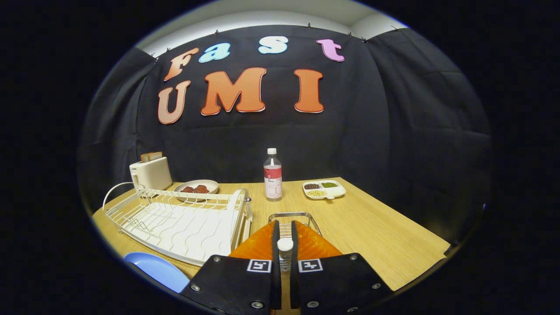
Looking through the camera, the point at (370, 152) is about 72.6cm away.
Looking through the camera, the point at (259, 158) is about 71.6cm away.
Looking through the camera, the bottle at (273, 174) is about 44.4cm away.
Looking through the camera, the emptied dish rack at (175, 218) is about 28.9cm away.
